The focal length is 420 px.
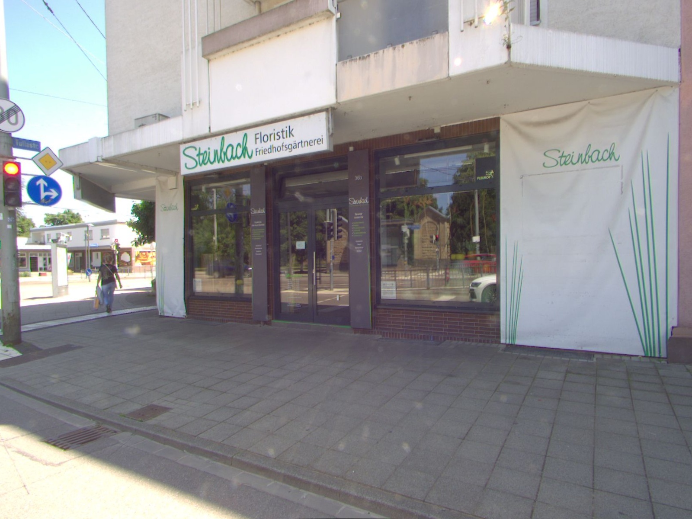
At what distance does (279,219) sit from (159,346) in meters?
3.15

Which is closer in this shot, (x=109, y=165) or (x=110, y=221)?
(x=109, y=165)

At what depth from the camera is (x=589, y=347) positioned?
572 centimetres

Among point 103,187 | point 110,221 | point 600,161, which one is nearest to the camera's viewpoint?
point 600,161

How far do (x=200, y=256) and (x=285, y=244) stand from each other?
94.1 inches

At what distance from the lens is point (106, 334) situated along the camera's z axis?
8382 millimetres

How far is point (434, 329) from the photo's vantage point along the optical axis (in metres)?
6.86

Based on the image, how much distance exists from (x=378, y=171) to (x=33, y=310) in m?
12.2

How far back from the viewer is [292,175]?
335 inches

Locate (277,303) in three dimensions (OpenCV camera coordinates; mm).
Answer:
(-1396, 857, 8542)

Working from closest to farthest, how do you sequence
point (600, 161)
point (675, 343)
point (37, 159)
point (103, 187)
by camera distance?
1. point (675, 343)
2. point (600, 161)
3. point (37, 159)
4. point (103, 187)

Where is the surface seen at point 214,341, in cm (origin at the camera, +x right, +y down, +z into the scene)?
(-228, 137, 734)

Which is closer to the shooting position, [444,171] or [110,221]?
[444,171]

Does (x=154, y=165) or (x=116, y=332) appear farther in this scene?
(x=154, y=165)

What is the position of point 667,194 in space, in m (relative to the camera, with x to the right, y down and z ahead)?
(3.99, -0.77, 5.30)

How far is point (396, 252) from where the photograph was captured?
8152 mm

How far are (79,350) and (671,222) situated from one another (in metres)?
9.02

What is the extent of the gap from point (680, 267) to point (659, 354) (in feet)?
3.47

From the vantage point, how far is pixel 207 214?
9579 millimetres

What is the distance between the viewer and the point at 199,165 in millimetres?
7146

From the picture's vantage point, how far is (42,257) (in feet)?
208

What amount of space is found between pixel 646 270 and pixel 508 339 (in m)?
1.93

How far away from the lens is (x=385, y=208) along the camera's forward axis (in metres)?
7.84
